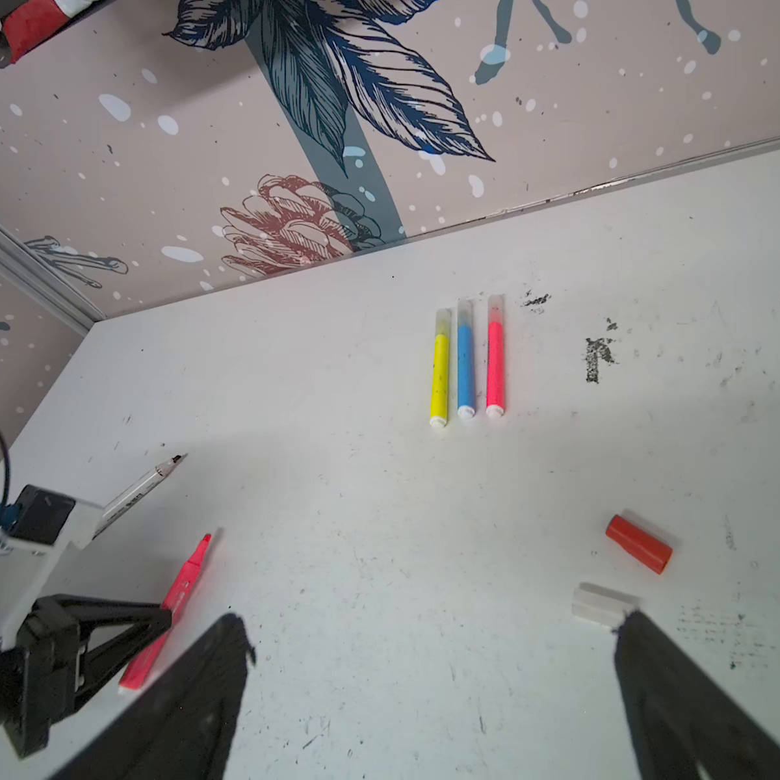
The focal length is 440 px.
To push the red pen cap at (653, 554) off the farther of the photo's left and right edges, which side of it do I poke, right or left?
Right
For 'the gripper does not have the red pen cap at (653, 554) on its ___ side' to be inaccurate in the camera view, which word goes in the blank, right or left?
Right
